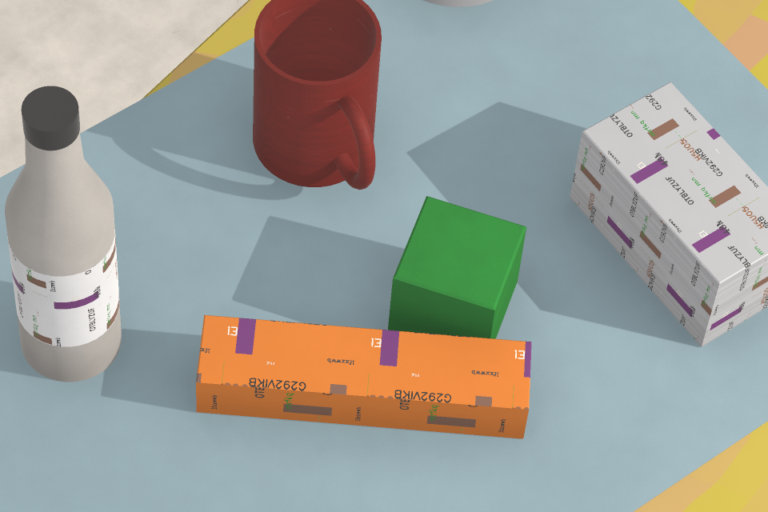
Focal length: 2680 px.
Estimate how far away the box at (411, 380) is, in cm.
155.8
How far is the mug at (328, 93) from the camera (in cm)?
161.2
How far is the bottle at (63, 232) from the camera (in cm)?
146.6
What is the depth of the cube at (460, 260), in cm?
159.1
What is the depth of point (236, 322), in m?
1.569
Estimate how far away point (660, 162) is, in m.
1.603
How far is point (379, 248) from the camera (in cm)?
164.5
